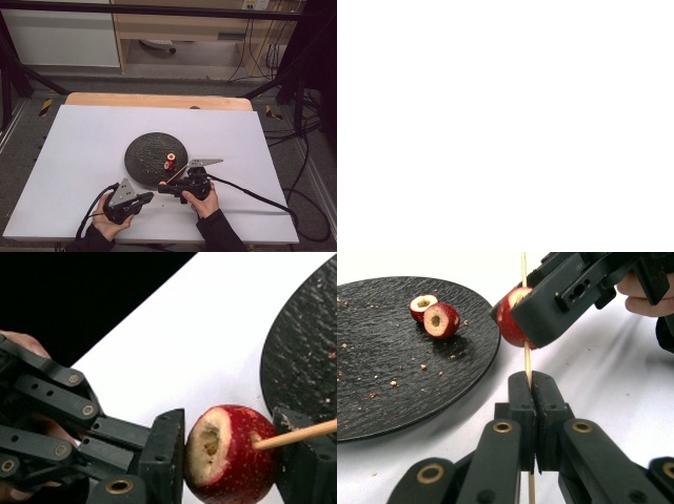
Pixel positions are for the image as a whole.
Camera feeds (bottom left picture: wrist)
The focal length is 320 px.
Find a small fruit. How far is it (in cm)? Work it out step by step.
Pixel: (229, 456)
Edge pixels: (186, 457), (274, 457)
Span in pixels = 274 - 186 = 88 px
Physical span ≈ 2.5 cm
Distance from the camera = focal length × physical span / span in pixels = 320 × 2.5 / 88 = 9.1 cm
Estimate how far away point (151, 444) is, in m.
0.081
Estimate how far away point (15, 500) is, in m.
0.193
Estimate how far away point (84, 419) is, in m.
0.138
